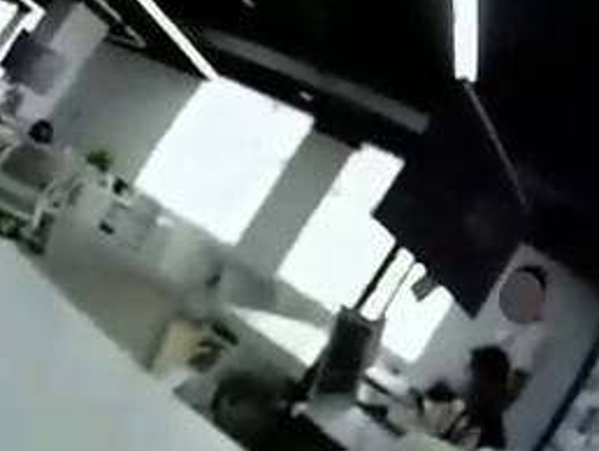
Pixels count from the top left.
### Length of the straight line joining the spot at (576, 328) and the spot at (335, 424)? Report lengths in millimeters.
3921 millimeters

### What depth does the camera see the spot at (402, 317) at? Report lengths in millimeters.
Depth: 4372 millimeters.

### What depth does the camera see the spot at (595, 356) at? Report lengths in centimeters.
Looks like 373.2 centimeters.

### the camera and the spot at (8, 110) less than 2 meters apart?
Nope

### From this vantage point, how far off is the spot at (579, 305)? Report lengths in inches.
Looks like 159.5 inches.

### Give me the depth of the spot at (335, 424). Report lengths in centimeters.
Around 100.8 centimeters.

